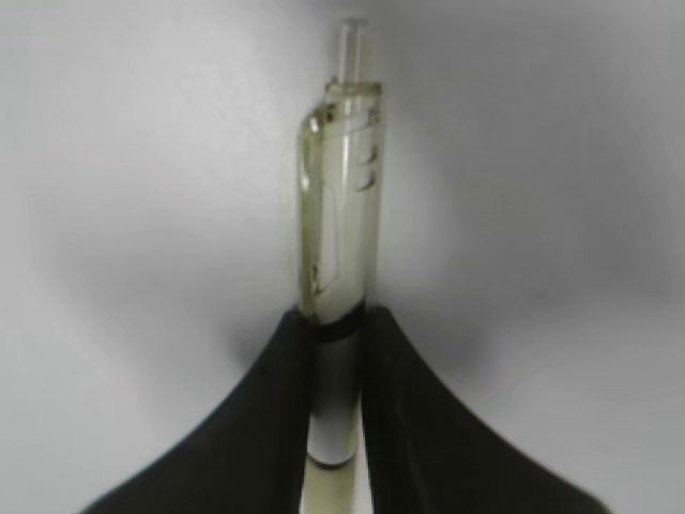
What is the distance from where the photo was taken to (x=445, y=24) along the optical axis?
0.091 metres

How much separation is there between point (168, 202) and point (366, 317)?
0.046m

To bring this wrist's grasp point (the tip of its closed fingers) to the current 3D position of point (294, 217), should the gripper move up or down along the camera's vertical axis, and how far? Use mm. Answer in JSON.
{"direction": "up", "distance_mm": 29}

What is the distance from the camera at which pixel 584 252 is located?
10.4 cm

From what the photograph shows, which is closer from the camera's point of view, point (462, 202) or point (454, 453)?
point (454, 453)

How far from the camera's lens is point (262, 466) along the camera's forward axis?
6.4 cm

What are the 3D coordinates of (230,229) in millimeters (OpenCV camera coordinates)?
(-22, -1, 103)

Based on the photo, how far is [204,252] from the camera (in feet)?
0.343

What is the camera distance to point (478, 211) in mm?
102

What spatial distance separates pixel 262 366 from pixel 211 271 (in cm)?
2.5

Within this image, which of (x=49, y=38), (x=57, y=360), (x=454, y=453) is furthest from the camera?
(x=57, y=360)

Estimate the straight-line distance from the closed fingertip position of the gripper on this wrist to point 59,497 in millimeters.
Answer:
75

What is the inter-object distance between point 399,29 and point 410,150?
21 millimetres

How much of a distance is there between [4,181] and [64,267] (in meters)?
0.019

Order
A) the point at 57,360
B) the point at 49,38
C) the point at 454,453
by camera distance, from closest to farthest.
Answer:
the point at 454,453 < the point at 49,38 < the point at 57,360

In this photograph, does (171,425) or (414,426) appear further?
(171,425)

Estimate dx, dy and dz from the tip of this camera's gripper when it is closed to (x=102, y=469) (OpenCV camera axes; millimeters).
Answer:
(-55, 28, 1)

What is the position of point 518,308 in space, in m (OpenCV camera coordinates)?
(0.036, 0.015, 0.109)

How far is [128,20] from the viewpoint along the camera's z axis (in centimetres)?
9.1

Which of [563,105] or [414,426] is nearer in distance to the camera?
[414,426]

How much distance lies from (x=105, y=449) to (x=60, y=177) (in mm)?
63

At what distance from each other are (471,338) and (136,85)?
8.2cm

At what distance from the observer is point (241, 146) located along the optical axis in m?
0.098

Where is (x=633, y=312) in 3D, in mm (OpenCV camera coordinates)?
(59, 15, 108)

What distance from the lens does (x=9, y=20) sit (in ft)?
0.297

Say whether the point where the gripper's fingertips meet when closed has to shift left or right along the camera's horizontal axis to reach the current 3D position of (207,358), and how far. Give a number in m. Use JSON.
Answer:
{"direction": "left", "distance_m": 0.028}

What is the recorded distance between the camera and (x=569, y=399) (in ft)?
0.376
